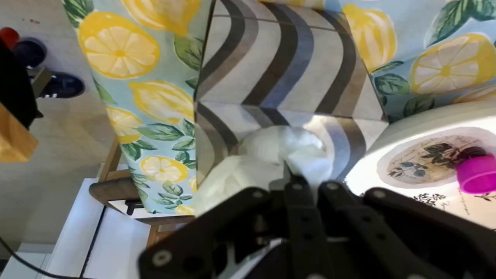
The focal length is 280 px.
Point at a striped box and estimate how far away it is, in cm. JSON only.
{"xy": [285, 76], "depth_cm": 17.4}
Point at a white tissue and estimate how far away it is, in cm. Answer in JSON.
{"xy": [276, 144], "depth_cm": 16.1}
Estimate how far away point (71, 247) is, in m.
1.662
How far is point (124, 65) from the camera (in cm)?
29.8
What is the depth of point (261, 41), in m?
0.194
